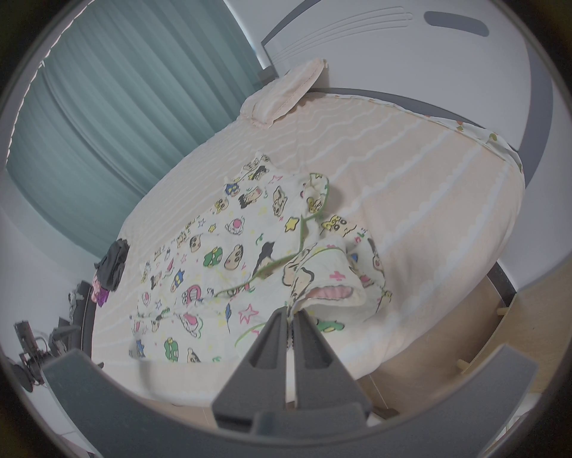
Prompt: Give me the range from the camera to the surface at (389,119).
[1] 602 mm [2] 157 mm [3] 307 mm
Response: [3]

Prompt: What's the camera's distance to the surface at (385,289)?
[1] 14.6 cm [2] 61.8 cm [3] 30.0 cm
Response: [1]

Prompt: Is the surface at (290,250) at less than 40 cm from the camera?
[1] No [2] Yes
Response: [2]

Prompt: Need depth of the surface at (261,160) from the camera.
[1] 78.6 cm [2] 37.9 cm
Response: [2]

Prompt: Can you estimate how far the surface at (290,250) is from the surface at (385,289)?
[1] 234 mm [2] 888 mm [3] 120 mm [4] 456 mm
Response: [3]

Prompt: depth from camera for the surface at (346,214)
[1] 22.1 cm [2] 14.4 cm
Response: [1]

